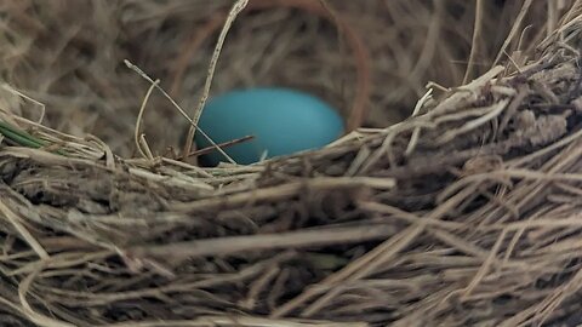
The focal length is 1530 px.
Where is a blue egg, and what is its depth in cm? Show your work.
Pixel: (267, 124)
Edges: (200, 127), (342, 120)
Apparent span = sqrt((342 - 200)^2 + (127 - 120)^2) = 142 px
Physical span ≈ 3.0 cm
Distance from the camera = focal length * physical span / apparent span = 1530 * 3.0 / 142 = 32.3 cm
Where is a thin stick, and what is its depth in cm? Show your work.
Pixel: (176, 107)
Edges: (125, 59), (235, 164)
Apparent span = sqrt((235 - 125)^2 + (164 - 59)^2) = 152 px
Physical span ≈ 2.5 cm
Distance from the camera = focal length * physical span / apparent span = 1530 * 2.5 / 152 = 25.2 cm
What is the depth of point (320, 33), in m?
0.357
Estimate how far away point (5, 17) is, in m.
0.307
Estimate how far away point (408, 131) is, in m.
0.228
